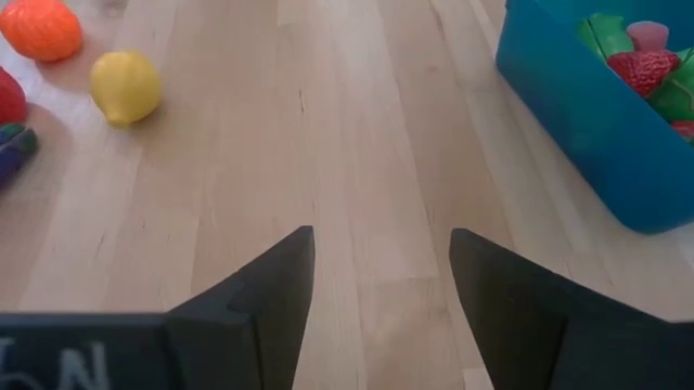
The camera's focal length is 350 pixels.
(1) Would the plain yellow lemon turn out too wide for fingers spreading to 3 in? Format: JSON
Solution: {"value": false}
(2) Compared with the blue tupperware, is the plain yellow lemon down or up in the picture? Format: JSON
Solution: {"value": "up"}
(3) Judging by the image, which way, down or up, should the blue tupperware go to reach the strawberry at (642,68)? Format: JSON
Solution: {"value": "up"}
